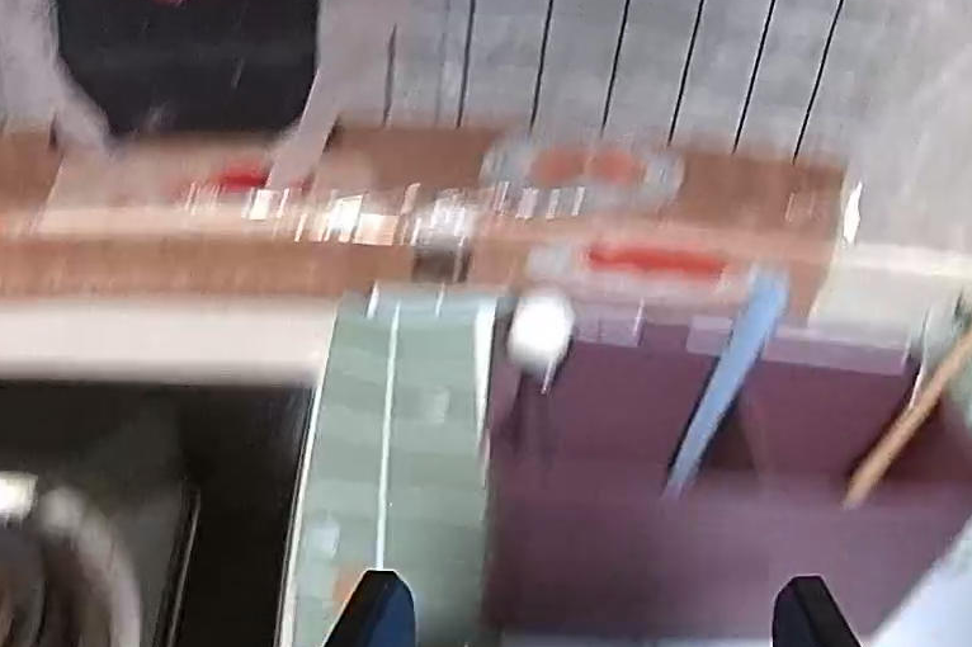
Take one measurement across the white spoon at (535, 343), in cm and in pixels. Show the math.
Physical size ≈ 3.0 cm
Edge pixels: (524, 373), (555, 294)
Apparent size = sqrt((555 - 524)^2 + (373 - 294)^2) = 85 px
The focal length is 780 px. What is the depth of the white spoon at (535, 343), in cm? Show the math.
Distance = focal length * physical size / apparent size = 780 * 3.0 / 85 = 27.5 cm
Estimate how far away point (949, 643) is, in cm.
33.0
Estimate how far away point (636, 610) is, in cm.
29.0
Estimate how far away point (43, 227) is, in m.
0.392
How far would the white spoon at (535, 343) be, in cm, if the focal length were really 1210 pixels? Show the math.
Distance = focal length * physical size / apparent size = 1210 * 3.0 / 85 = 42.7 cm
